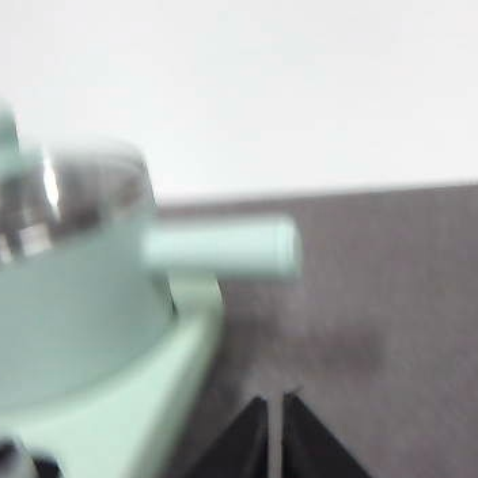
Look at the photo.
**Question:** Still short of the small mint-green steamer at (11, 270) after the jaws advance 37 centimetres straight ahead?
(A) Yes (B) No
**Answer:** B

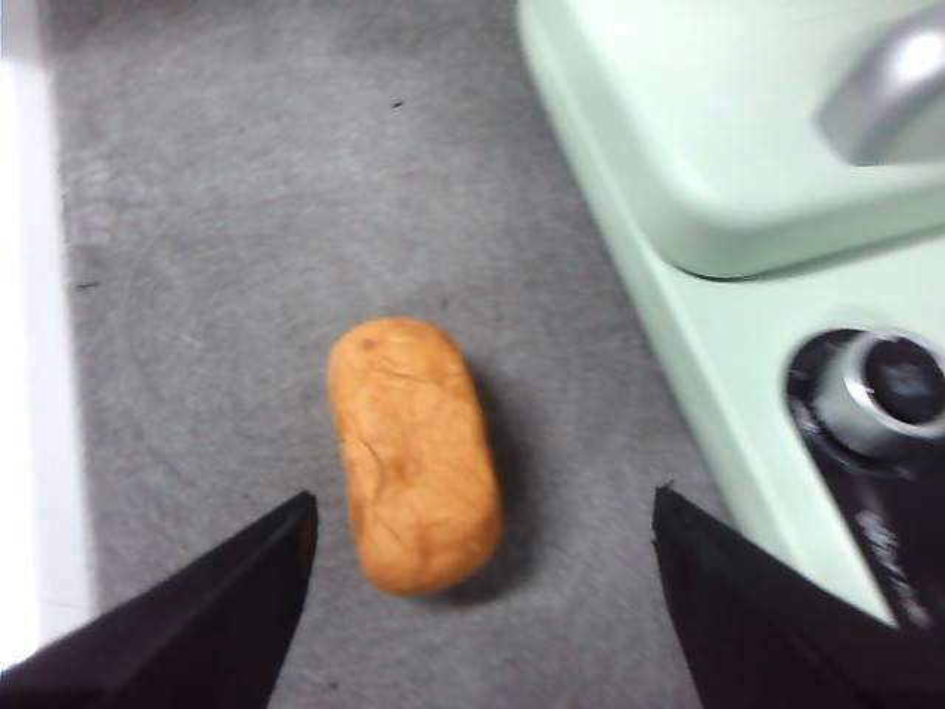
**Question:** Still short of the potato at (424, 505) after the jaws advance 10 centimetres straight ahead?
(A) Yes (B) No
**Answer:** B

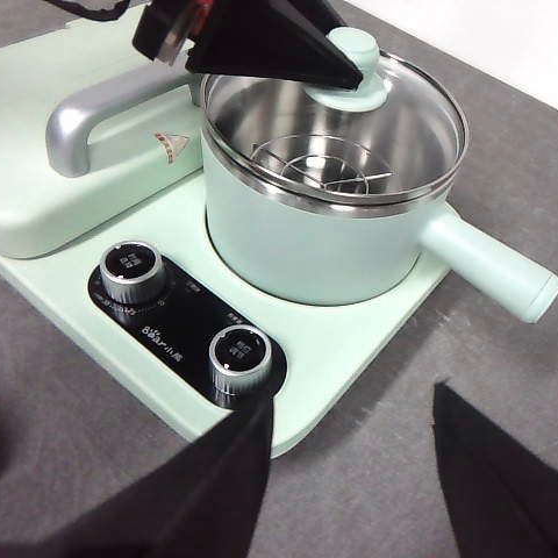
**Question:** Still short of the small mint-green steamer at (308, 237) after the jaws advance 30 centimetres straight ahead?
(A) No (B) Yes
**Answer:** A

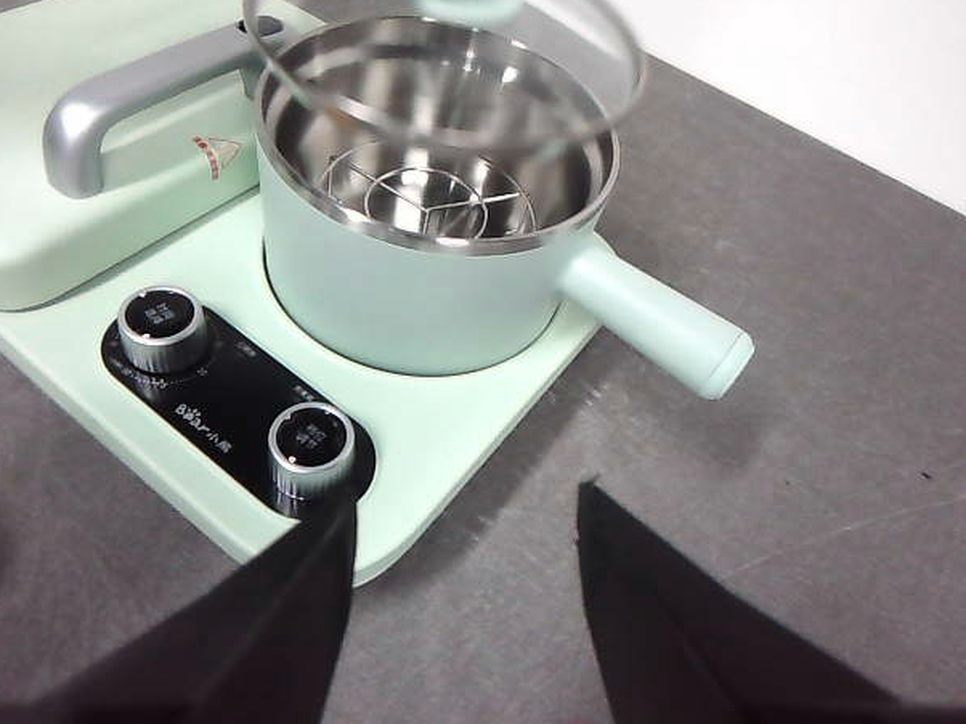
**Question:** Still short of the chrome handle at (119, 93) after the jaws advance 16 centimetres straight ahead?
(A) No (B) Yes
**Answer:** B

